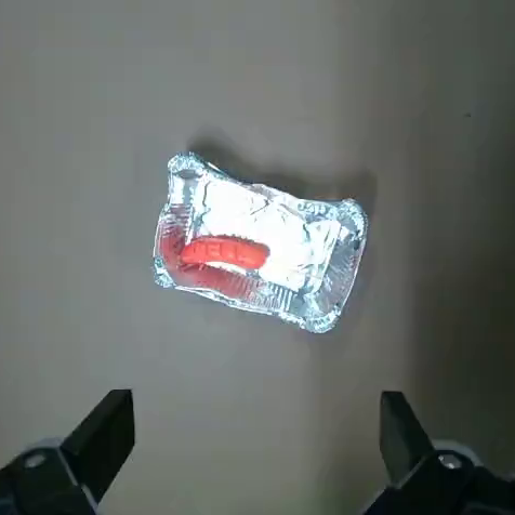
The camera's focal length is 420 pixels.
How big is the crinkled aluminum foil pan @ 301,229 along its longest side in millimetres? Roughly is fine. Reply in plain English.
Approximately 231 millimeters.
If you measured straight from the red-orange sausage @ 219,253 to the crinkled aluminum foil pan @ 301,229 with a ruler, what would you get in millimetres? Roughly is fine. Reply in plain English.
102 millimeters or so.
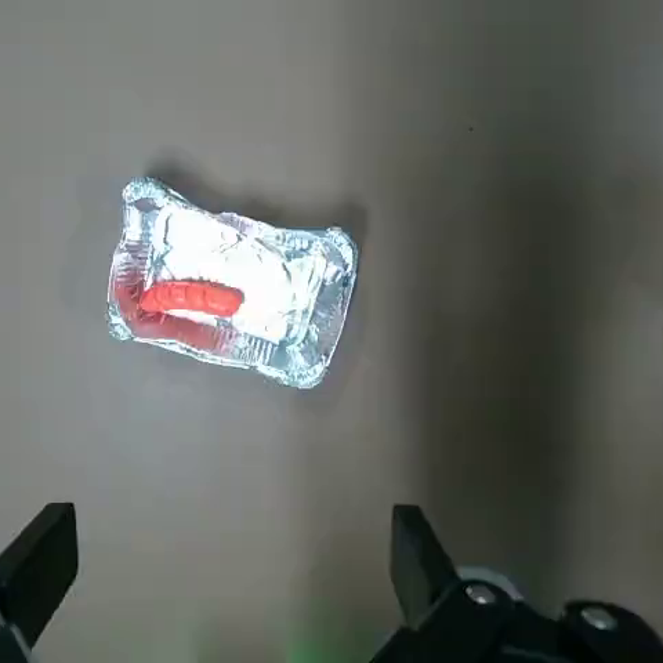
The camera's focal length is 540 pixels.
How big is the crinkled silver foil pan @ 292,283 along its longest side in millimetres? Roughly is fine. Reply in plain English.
Approximately 231 millimeters.
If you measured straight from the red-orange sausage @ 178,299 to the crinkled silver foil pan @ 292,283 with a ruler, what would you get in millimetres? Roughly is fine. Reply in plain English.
114 millimeters or so.
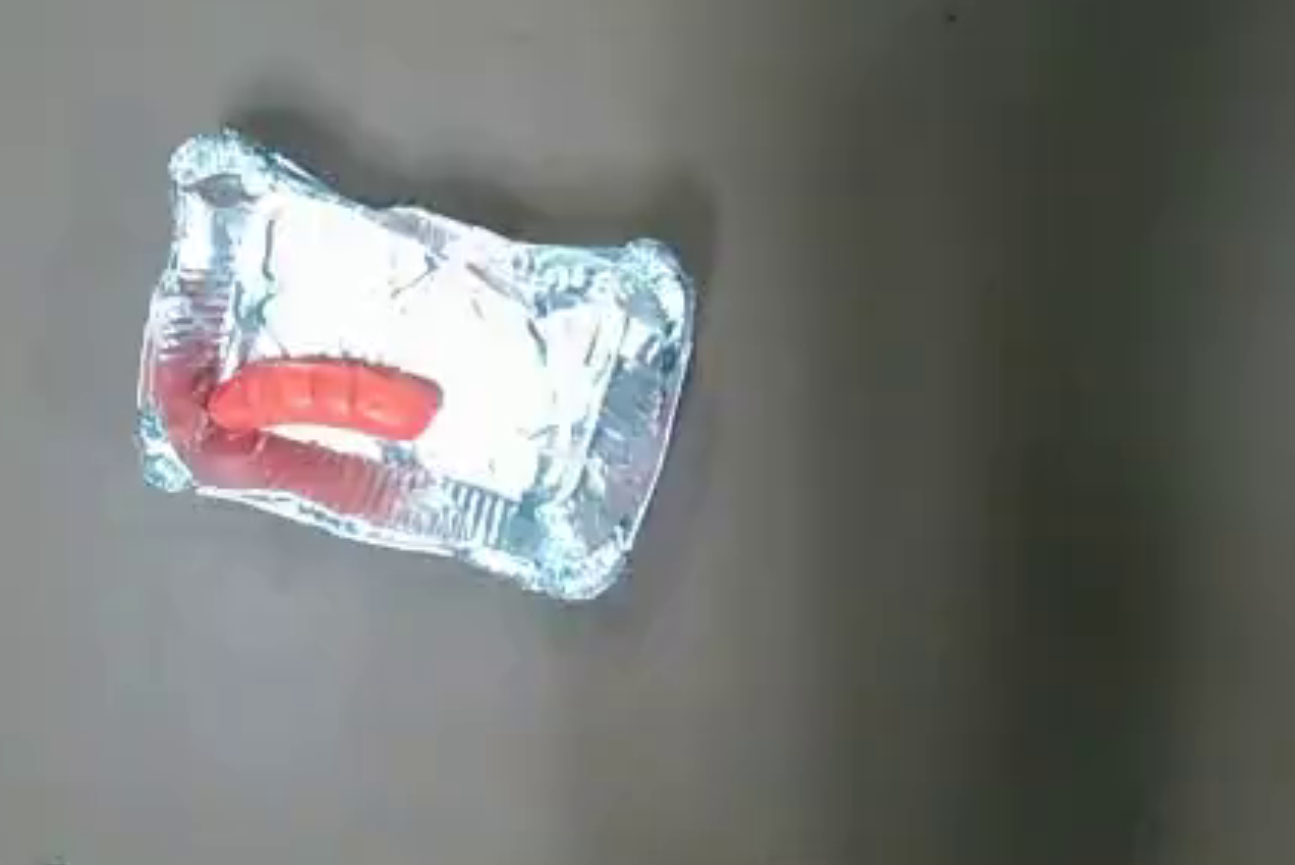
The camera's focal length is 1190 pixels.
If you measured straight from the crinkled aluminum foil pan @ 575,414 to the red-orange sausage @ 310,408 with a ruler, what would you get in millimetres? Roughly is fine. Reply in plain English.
119 millimeters or so.
